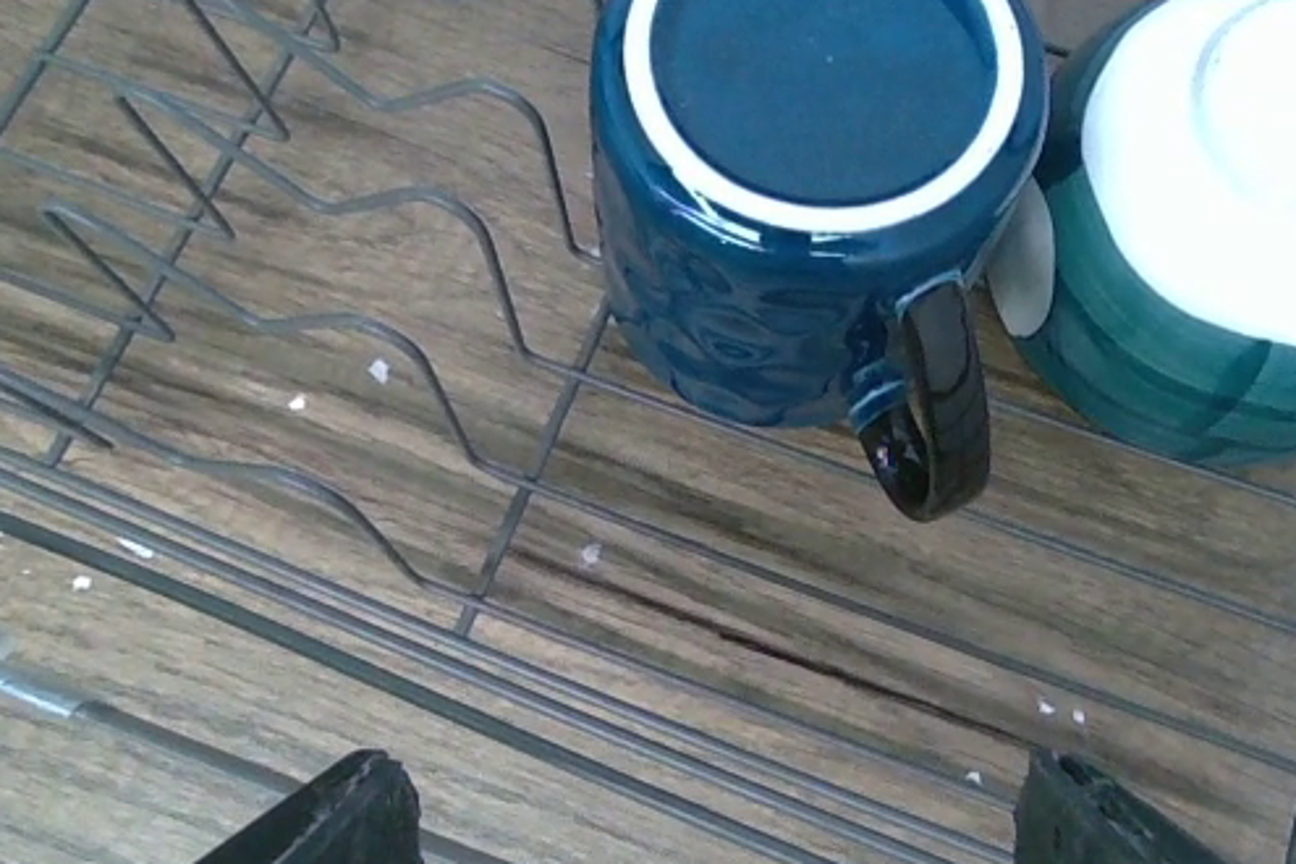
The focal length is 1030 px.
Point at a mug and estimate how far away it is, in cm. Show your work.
Pixel: (820, 100)
Edges: (596, 156), (1002, 223)
Size in pixels = sqrt((1002 - 596)^2 + (223 - 156)^2) = 411 px
Actual size: about 7.2 cm
Depth = focal length * actual size / size in pixels = 1030 * 7.2 / 411 = 18.0 cm
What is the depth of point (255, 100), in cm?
29.1
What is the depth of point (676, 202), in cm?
17.3
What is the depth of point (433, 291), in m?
0.28
